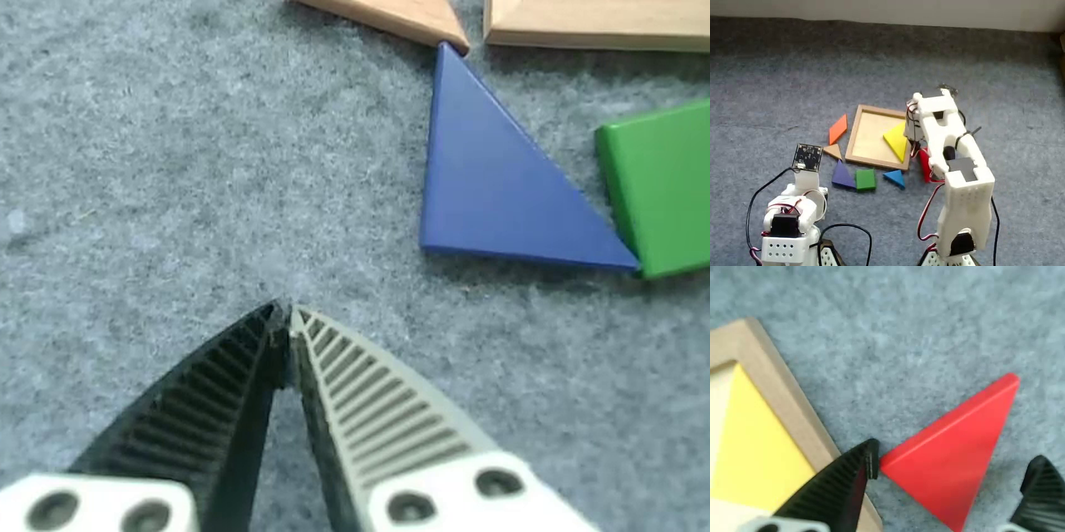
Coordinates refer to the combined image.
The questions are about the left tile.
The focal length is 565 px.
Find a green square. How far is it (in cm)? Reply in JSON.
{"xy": [675, 179], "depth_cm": 12.0}
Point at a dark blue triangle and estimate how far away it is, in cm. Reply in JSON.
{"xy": [493, 179], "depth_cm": 12.2}
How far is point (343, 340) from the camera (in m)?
0.11
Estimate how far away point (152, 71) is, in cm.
13.9
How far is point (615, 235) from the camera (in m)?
0.12
